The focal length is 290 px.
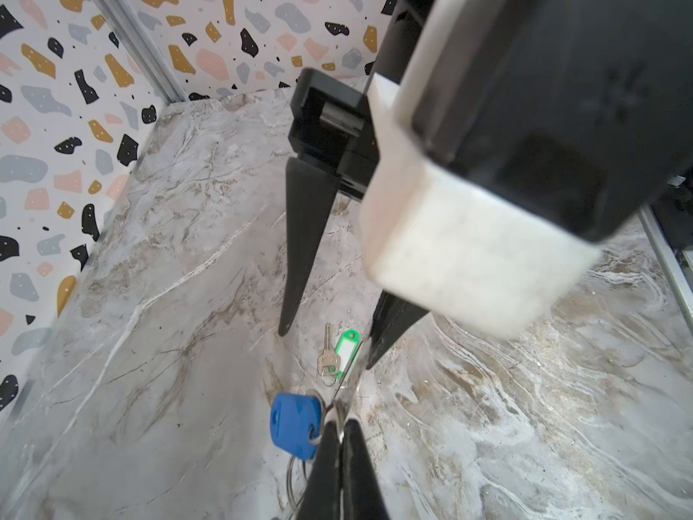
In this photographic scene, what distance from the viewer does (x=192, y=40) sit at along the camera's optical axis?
0.559 metres

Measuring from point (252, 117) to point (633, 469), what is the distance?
628mm

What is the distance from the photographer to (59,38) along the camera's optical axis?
1.433 feet

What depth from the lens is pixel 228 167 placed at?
1.546ft

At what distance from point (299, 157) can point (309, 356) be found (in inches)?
9.36

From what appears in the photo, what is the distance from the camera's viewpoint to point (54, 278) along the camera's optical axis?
0.409 m

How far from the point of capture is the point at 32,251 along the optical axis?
386 mm

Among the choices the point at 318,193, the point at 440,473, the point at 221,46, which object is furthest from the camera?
the point at 221,46

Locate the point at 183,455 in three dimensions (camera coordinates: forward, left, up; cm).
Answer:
(27.9, 16.5, -18.4)

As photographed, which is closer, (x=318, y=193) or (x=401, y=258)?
(x=401, y=258)

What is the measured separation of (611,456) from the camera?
23.1 cm

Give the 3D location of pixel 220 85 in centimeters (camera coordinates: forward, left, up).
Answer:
(62.6, 26.8, 34.5)

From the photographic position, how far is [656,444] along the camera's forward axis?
232 millimetres

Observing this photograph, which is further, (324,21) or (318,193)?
(324,21)

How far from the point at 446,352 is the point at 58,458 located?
0.428 m

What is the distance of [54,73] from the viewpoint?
0.428 metres

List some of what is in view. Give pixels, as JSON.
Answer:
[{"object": "blue tag", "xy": [295, 425]}, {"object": "green tag", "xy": [347, 351]}]

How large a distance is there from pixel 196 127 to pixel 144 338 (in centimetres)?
37.1
